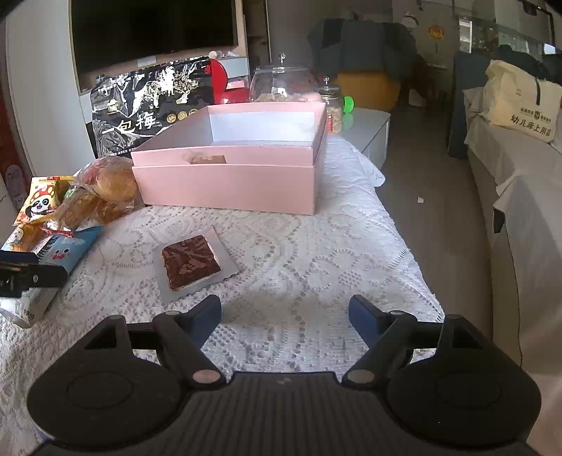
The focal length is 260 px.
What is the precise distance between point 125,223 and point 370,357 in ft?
0.928

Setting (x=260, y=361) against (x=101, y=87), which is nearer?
(x=260, y=361)

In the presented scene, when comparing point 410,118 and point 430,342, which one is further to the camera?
point 410,118

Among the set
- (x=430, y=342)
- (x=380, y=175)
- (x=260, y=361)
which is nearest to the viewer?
(x=430, y=342)

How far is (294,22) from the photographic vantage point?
96.92 inches

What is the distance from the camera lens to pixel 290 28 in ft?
8.081

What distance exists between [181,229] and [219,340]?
131mm

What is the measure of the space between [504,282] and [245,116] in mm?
828

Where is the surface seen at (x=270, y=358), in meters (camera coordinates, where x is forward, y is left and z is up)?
(0.138, 0.008, -0.069)

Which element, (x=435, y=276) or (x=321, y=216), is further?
(x=435, y=276)

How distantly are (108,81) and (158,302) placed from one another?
431mm

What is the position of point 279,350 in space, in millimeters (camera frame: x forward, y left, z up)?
(142, 3, -66)

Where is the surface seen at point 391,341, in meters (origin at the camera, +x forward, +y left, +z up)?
(0.072, -0.033, -0.032)

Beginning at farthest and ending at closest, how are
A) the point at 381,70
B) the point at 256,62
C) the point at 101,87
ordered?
the point at 256,62, the point at 381,70, the point at 101,87

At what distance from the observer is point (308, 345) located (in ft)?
0.470

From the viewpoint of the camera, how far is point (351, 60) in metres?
1.404

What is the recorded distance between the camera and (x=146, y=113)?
1.245 ft

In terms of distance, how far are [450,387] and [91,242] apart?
0.304 metres

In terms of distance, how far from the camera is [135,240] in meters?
0.231

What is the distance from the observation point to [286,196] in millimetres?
240

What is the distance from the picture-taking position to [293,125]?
382 millimetres

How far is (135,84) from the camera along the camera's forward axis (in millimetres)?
353

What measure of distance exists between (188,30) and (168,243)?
236.2 centimetres
